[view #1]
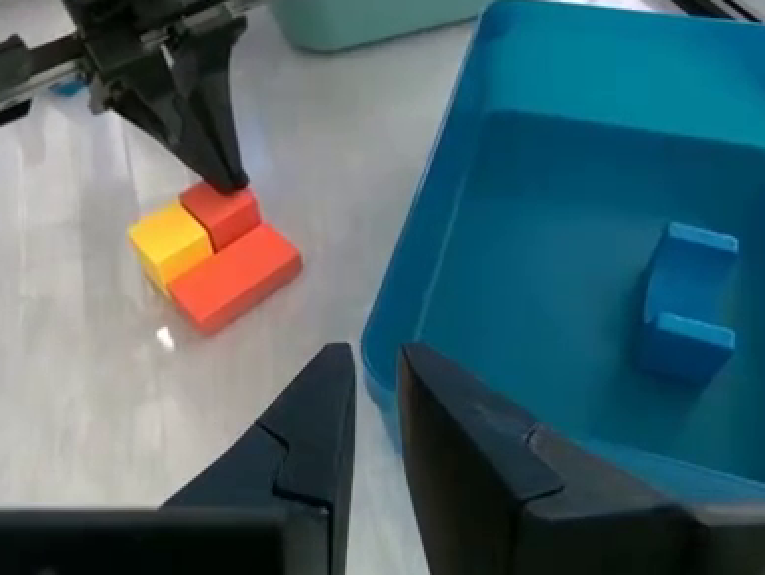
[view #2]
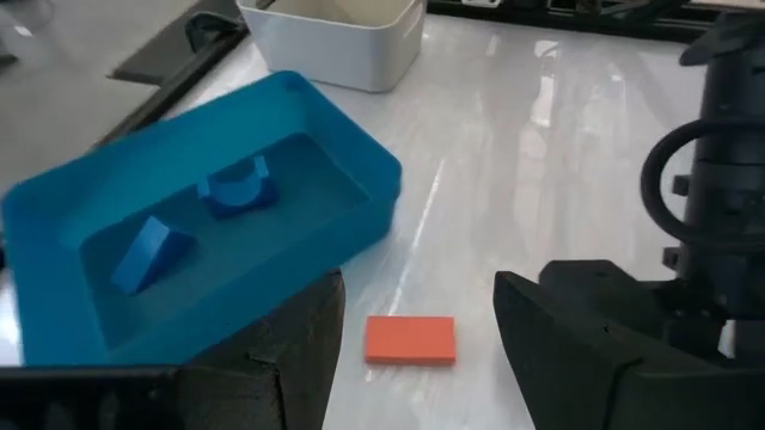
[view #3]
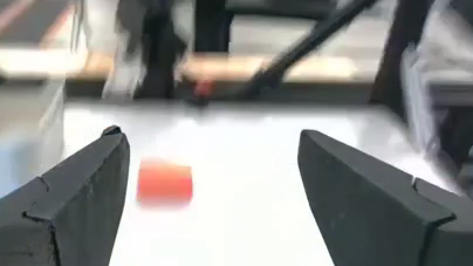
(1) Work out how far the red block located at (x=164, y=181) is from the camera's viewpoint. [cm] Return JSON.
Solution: {"value_cm": 40.7}
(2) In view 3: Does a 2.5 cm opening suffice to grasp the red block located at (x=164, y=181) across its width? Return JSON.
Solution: {"value": false}
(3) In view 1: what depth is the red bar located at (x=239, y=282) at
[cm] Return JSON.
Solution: {"value_cm": 30.1}
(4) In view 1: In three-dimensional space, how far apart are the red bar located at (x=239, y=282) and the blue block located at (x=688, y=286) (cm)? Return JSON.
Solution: {"value_cm": 19.9}
